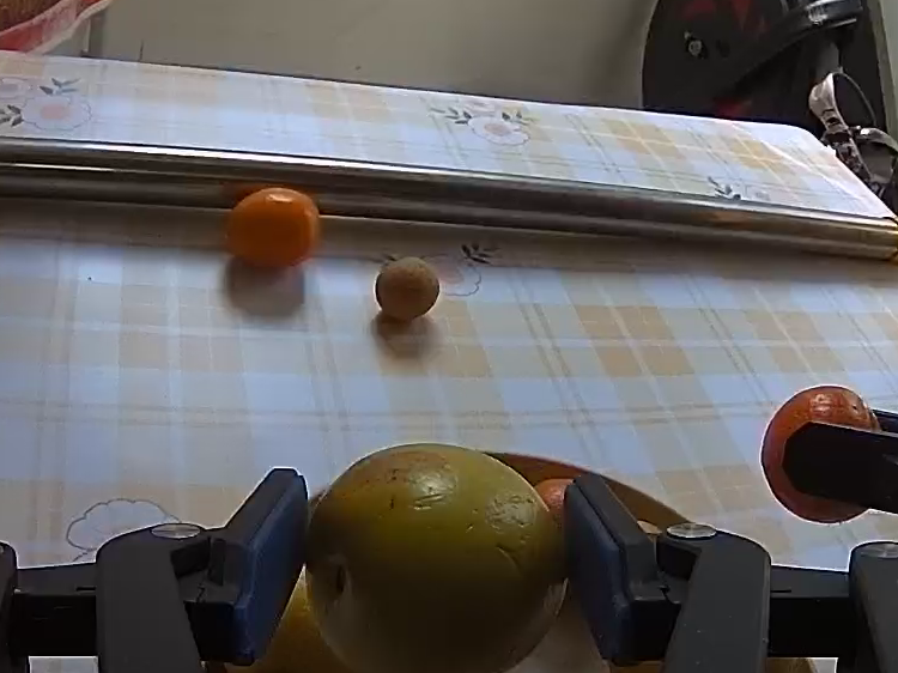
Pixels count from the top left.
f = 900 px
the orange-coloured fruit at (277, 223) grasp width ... 40 millimetres
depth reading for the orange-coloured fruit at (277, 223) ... 377 millimetres
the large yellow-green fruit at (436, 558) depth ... 131 millimetres
